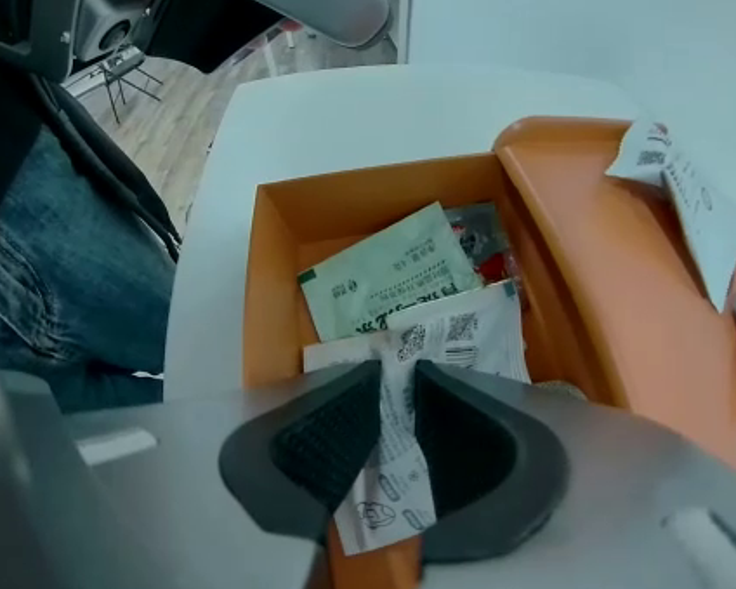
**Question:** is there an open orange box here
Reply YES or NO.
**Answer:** YES

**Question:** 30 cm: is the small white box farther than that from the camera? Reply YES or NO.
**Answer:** Not in frame

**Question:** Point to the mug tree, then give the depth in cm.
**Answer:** Can't see any mug tree

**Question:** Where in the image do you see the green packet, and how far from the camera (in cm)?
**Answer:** (386, 273), 14 cm

